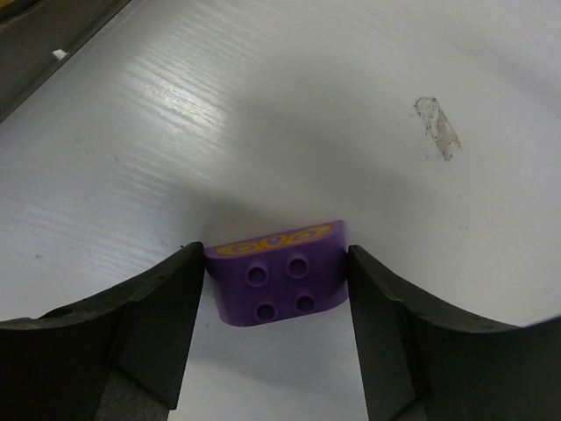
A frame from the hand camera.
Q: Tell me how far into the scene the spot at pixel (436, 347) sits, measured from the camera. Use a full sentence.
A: The spot at pixel (436, 347) appears at a camera distance of 58mm.
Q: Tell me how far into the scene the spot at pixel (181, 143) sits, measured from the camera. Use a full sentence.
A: The spot at pixel (181, 143) appears at a camera distance of 139mm.
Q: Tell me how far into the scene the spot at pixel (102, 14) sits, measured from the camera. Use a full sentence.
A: The spot at pixel (102, 14) appears at a camera distance of 124mm.
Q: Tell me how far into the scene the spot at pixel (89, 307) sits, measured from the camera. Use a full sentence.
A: The spot at pixel (89, 307) appears at a camera distance of 79mm.
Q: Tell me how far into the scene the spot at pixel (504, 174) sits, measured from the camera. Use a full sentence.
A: The spot at pixel (504, 174) appears at a camera distance of 155mm.
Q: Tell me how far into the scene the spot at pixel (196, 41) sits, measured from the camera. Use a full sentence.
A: The spot at pixel (196, 41) appears at a camera distance of 130mm.
